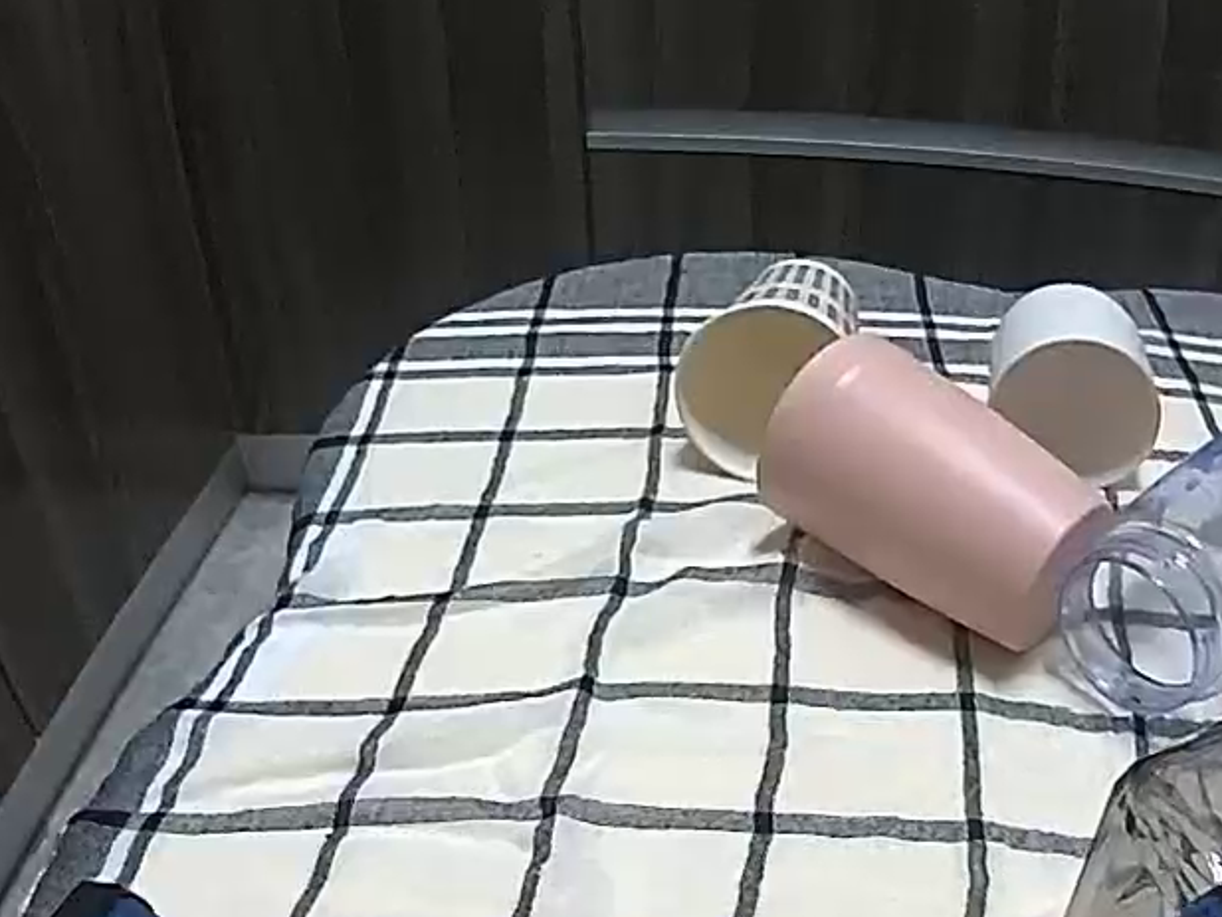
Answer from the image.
How wide does the hand have to open to take the pink cup at (886, 460)?
=> 2.6 inches
What is the true 3D distance from the pink cup at (886, 460) to the white cup at (1074, 379)?
=> 4.0 inches
